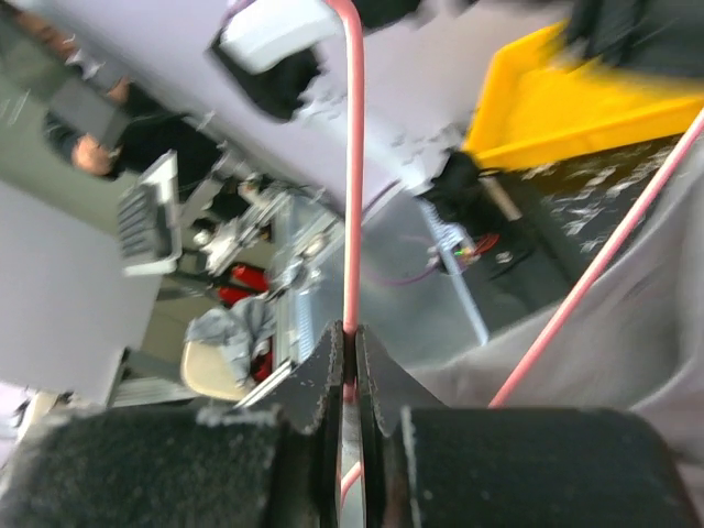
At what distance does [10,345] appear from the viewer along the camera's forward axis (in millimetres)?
1817

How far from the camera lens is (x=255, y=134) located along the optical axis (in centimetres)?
82.8

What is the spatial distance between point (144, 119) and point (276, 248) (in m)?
0.542

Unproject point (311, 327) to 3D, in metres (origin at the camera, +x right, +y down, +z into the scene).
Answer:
(-0.093, 0.123, 0.907)

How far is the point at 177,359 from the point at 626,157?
7.827 feet

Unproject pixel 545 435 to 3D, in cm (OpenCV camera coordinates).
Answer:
(1.4, 1.3, 3.2)

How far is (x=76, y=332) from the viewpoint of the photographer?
203.9 cm

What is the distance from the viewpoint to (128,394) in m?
2.155

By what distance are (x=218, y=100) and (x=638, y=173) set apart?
2.211ft

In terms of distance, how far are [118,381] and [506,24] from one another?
217.8 centimetres

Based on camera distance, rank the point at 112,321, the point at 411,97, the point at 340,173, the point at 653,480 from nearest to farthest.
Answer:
1. the point at 653,480
2. the point at 411,97
3. the point at 340,173
4. the point at 112,321

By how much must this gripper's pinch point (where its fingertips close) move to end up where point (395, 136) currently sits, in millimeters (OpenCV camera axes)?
(52, -189, 403)

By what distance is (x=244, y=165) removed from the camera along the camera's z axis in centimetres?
84.5

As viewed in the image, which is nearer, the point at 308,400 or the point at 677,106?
the point at 308,400

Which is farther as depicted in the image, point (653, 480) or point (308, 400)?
point (308, 400)

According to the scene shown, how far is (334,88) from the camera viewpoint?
533 millimetres

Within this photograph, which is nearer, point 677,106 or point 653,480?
point 653,480

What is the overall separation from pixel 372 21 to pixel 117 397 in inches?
90.51

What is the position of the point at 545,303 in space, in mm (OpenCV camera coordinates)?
(234, 43, 532)

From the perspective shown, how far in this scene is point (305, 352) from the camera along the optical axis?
87.7 cm

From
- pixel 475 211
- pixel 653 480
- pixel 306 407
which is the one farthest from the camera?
pixel 475 211

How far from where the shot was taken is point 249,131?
2.694 feet

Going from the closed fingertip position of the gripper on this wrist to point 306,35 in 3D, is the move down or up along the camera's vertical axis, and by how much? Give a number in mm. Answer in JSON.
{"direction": "up", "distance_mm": 232}

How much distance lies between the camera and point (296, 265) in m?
0.966

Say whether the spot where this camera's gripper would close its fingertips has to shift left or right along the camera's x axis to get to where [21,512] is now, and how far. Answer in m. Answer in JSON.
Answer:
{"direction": "left", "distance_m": 0.021}

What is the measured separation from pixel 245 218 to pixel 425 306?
0.952 m

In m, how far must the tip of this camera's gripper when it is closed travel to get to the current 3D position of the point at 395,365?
0.052
